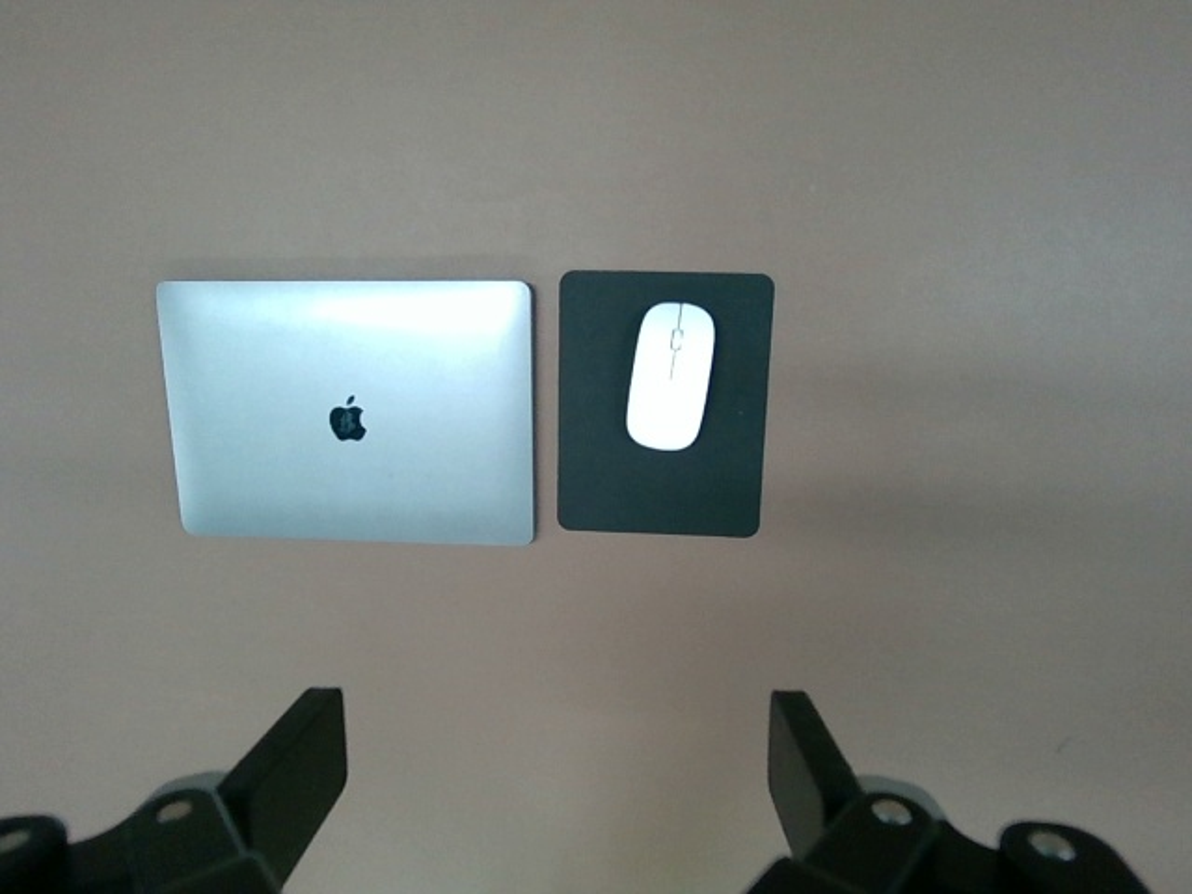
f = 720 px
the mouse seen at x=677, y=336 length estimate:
11.3 cm
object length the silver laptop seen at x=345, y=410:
30.4 cm
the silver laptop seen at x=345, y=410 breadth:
21.1 cm
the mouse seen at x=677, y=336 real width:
5.8 cm
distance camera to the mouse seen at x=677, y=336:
54.2 cm
